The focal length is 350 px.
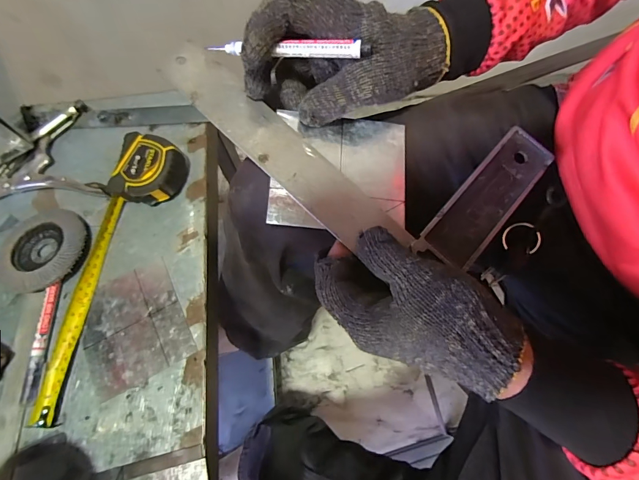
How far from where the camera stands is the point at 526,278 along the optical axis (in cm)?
32.7

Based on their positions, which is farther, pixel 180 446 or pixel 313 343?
pixel 313 343

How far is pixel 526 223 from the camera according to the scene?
0.330 meters

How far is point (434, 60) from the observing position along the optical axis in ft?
0.913

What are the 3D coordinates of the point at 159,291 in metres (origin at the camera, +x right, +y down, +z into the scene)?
(-0.165, 0.053, 0.361)

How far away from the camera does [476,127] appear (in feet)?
1.064

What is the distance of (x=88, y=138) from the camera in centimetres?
42.7

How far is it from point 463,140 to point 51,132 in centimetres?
46.3

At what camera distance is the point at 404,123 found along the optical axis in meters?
0.306

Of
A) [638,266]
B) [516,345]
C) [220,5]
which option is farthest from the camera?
[220,5]

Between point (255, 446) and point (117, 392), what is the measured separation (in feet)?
1.004

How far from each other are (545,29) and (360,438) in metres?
0.799

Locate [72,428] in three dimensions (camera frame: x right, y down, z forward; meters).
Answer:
(-0.227, 0.173, 0.321)

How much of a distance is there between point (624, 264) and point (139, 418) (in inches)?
17.31

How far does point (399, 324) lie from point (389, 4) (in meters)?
0.786

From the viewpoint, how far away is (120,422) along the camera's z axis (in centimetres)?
32.3

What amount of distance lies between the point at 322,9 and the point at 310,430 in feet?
1.876

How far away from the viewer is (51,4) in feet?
2.326

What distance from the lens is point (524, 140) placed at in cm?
31.1

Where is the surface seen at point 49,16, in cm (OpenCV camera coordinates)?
(-56.2, -46.6, 72.9)

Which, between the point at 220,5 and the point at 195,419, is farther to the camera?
the point at 220,5

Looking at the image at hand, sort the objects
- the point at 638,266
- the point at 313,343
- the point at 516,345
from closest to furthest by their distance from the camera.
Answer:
the point at 516,345 < the point at 638,266 < the point at 313,343
